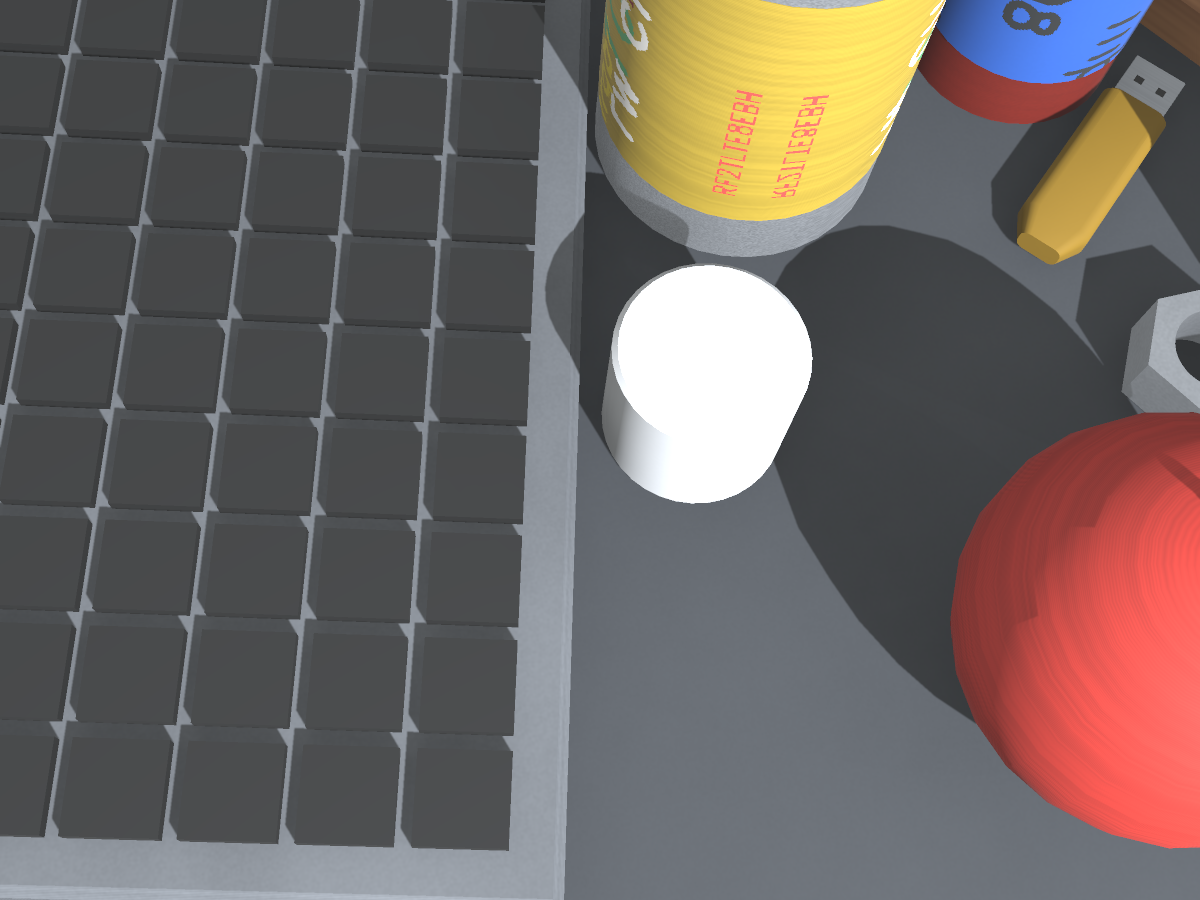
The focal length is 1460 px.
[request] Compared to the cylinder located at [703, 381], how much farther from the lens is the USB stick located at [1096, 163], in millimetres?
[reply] 48 millimeters
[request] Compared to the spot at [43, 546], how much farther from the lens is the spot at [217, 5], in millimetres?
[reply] 42 millimeters
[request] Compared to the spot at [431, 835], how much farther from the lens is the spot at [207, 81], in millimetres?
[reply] 49 millimeters
